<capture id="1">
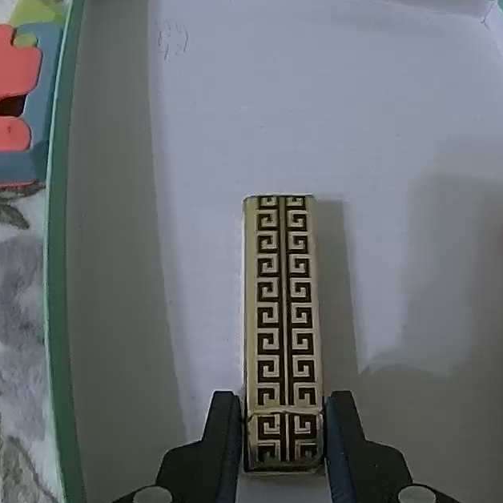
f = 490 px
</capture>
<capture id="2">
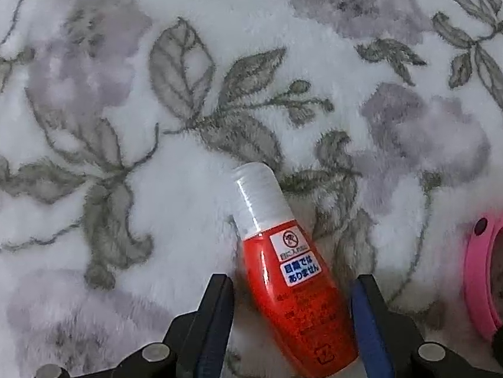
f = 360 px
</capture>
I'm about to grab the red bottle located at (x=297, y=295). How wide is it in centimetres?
About 2.6 cm.
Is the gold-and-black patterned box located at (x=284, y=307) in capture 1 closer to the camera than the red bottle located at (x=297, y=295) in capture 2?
No.
